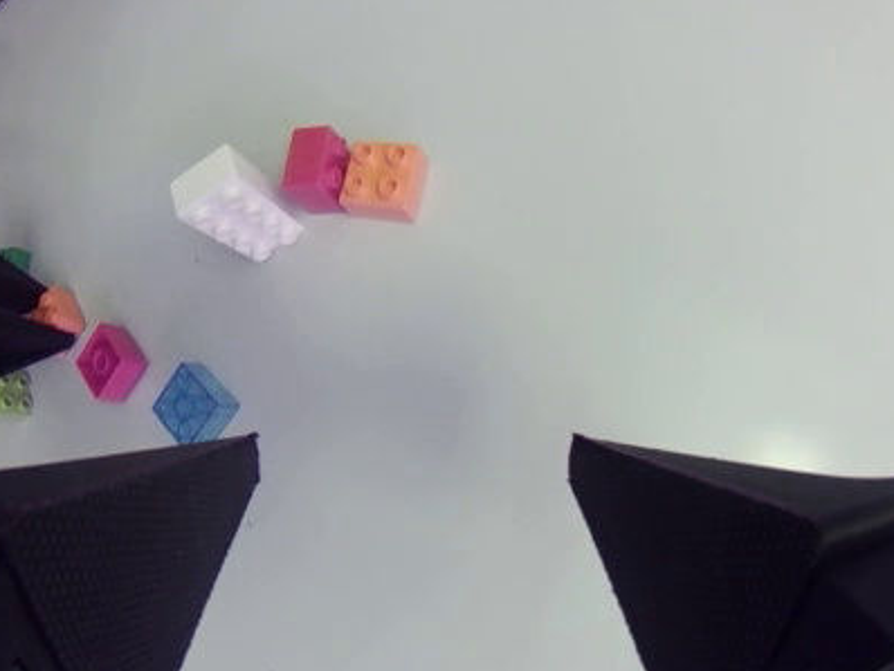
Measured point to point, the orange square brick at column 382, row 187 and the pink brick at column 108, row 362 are 17.2cm apart.
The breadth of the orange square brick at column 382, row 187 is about 3.3cm.
